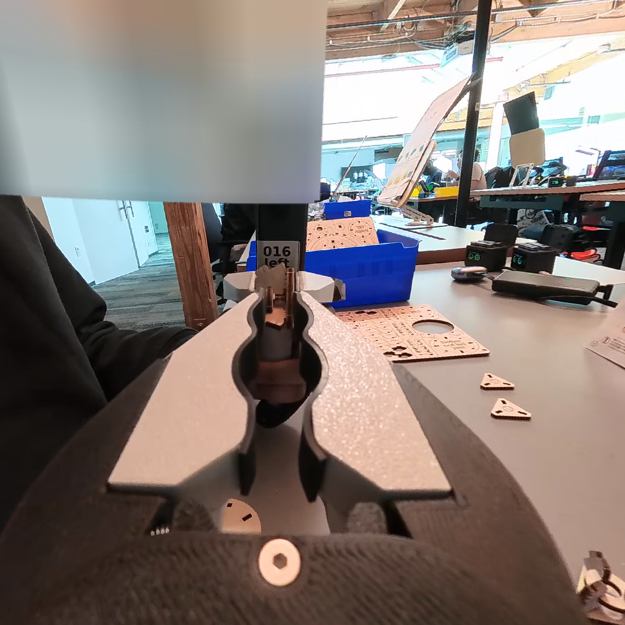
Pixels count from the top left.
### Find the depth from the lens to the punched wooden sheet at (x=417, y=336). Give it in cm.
Roughly 46.0 cm.

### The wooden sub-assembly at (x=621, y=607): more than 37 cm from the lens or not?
No.

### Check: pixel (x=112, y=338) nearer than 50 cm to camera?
Yes.

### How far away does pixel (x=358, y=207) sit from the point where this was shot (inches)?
Roughly 84.5 in.

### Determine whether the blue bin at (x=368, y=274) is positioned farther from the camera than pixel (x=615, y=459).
Yes.

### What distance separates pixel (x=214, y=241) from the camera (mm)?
Roughly 2365 mm.

